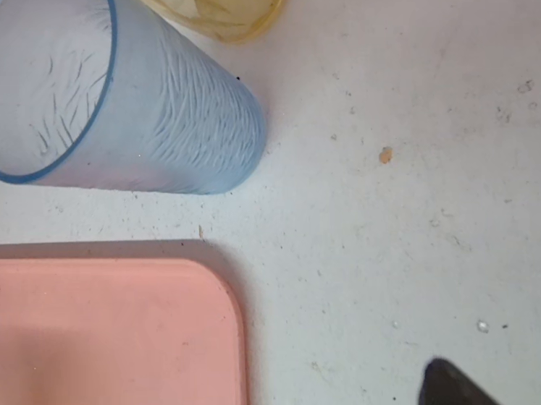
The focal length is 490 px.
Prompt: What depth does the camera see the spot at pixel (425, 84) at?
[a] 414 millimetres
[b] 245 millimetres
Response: b

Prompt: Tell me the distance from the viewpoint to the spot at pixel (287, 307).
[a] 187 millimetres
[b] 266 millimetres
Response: b

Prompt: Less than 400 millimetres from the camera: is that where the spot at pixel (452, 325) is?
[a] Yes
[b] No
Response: a

